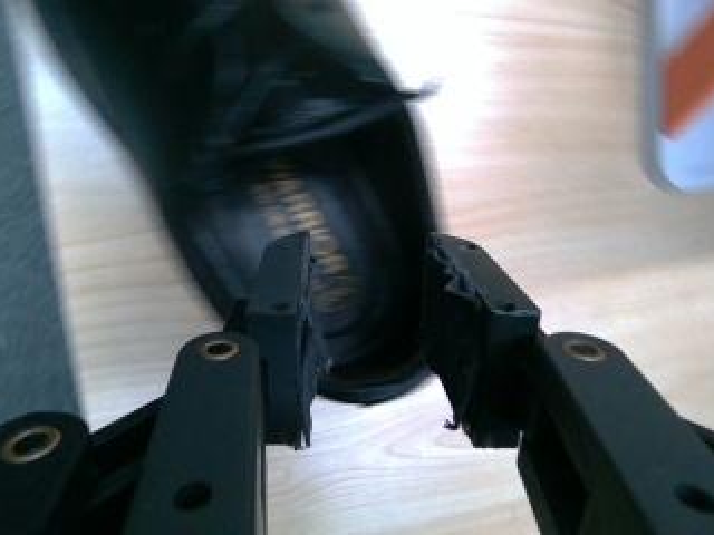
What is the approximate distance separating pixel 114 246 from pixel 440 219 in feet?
0.518

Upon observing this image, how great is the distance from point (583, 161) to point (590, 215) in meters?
0.029

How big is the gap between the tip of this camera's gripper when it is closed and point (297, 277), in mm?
25

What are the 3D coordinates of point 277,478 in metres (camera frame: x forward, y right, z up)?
(0.247, -0.041, -0.109)

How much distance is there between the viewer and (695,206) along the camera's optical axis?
11.50 inches

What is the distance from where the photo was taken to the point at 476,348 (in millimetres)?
85

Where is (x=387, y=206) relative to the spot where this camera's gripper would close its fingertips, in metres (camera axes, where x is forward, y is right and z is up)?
(0.115, 0.012, 0.031)

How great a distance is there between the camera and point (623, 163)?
0.275 meters

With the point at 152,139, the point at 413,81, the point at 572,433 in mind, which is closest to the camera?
the point at 572,433

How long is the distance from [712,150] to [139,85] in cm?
29.8

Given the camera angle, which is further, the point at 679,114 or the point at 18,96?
the point at 18,96

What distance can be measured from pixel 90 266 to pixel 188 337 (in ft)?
0.180

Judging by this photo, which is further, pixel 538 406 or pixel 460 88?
pixel 460 88

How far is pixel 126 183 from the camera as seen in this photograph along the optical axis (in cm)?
21.0

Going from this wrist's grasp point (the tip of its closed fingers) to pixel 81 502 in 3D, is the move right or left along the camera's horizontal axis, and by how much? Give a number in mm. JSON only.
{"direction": "left", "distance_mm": 34}

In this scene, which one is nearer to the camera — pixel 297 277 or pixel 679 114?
pixel 297 277

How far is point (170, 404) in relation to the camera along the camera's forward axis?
6.1 cm

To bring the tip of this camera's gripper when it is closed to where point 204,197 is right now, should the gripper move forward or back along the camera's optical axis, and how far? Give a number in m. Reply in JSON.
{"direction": "forward", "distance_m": 0.100}

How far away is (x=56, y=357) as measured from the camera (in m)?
0.829

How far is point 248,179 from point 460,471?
19.7cm

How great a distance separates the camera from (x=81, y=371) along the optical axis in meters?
0.214

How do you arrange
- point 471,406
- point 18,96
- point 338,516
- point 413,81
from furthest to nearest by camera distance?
point 18,96
point 338,516
point 413,81
point 471,406

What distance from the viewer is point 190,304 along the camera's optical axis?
22.5 centimetres

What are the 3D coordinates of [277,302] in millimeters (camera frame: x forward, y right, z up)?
(82, -14, -6)

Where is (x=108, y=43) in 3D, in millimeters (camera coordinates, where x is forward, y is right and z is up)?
(194, -104, 94)

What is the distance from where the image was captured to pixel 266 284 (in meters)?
0.088

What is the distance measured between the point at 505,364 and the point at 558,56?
0.745ft
